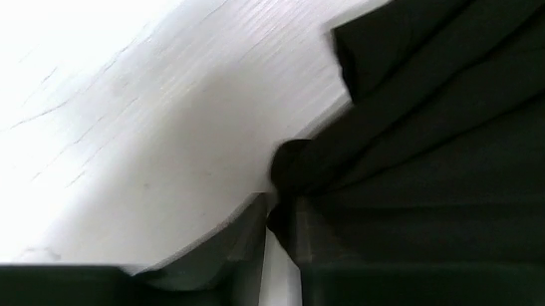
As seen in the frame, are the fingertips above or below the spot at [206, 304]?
Above
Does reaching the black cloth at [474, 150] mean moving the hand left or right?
Right
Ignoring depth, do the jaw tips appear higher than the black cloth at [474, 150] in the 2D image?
No
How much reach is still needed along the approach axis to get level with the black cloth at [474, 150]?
16 mm
